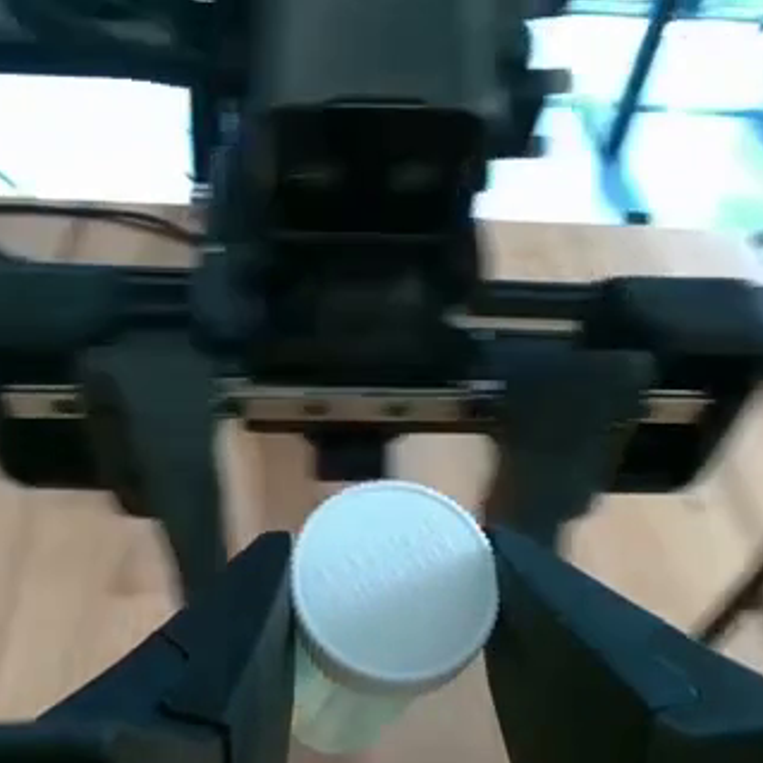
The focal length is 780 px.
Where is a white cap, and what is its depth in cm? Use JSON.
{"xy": [393, 580], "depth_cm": 9.2}
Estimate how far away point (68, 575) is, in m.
0.408
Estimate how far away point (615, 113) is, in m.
2.619
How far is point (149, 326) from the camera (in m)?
0.172
